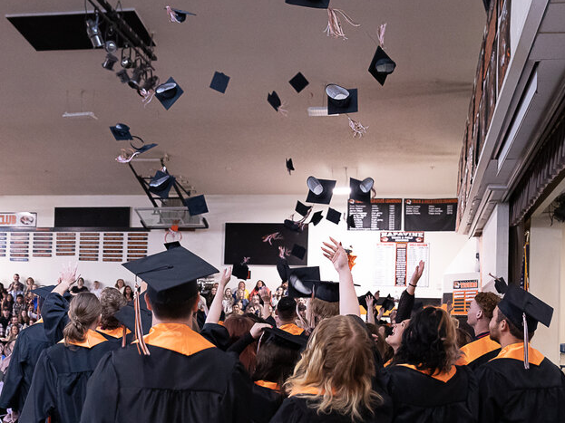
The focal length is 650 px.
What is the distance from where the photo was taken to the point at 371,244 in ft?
51.7

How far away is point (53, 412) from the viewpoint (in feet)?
11.3

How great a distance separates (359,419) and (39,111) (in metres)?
9.02

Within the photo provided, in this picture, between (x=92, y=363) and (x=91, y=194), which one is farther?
(x=91, y=194)

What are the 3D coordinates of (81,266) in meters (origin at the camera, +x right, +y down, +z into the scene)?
(-5.25, 1.44, 16.92)

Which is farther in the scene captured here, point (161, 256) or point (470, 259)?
point (470, 259)

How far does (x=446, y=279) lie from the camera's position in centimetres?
1113

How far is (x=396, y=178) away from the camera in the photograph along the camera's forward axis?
13893 mm

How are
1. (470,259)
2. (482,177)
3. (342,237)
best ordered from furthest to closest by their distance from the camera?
(342,237)
(470,259)
(482,177)

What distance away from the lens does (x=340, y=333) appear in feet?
7.62

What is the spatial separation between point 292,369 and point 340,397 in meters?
0.61

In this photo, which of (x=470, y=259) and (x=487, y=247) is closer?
(x=487, y=247)

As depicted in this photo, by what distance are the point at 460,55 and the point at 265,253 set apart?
9.57 meters

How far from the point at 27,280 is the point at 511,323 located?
15.6 meters

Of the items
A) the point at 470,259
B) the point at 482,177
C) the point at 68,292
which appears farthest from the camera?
the point at 470,259

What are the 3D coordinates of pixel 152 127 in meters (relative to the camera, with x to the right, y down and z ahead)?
(-2.12, -1.38, 10.59)

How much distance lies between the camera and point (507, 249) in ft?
26.7

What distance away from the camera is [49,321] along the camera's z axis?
398 centimetres

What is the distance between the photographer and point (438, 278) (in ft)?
51.2

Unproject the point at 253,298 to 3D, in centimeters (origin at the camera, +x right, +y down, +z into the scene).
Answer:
(-66, 197, 1472)

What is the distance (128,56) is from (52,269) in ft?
38.1

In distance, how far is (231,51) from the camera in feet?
24.8

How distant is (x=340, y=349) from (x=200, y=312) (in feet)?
10.3
